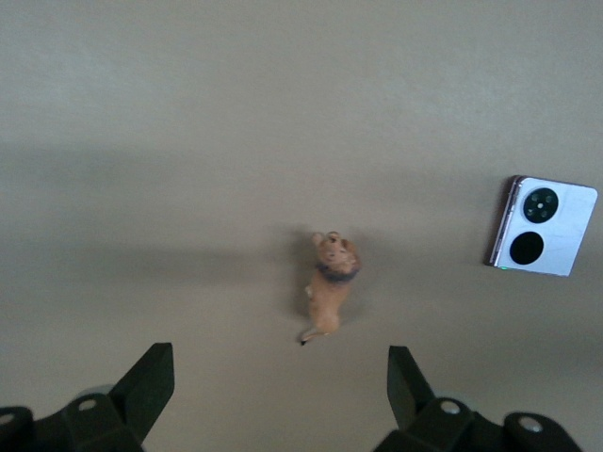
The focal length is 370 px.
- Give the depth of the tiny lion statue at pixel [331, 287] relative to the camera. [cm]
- 28.3 cm
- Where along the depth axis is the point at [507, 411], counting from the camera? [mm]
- 391 mm
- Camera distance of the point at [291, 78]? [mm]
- 295 mm
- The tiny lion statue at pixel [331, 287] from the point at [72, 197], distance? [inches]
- 9.2 in
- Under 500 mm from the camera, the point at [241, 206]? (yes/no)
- Yes
